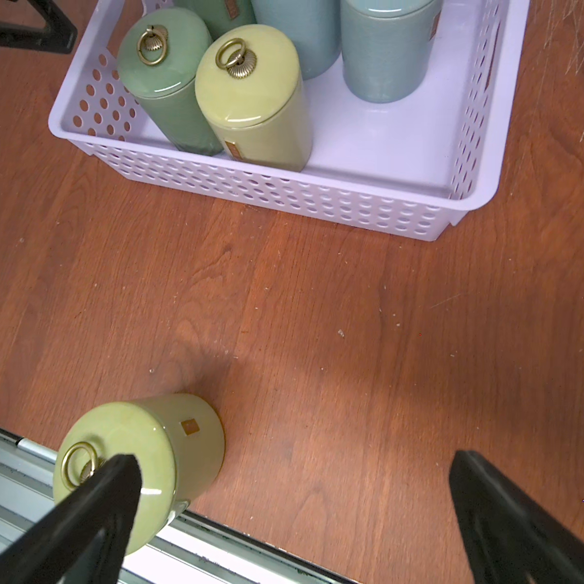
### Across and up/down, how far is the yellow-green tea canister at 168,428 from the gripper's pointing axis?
left 7.9 centimeters, down 7.3 centimeters

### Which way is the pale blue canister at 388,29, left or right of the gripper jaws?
right

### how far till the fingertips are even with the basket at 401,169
24.0 centimeters

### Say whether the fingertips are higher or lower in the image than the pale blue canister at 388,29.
lower

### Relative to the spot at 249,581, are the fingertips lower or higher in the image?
higher

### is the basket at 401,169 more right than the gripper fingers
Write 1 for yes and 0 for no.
1

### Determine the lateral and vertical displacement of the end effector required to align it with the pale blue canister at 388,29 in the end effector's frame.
right 6.4 centimeters, up 13.8 centimeters

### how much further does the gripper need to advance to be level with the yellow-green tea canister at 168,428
7.9 centimeters

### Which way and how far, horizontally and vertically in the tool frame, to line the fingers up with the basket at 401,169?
right 9.0 centimeters, up 4.6 centimeters

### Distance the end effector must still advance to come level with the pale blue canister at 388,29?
22.9 centimeters

